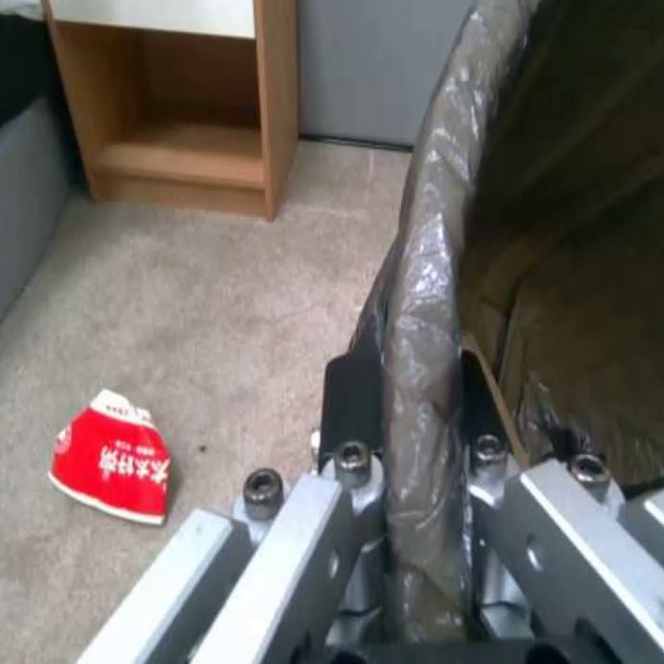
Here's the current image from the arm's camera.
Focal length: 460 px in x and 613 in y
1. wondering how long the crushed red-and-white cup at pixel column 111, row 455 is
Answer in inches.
It comes to about 5.9 in.
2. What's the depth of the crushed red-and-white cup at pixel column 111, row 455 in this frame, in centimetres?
It's 56.8 cm away.
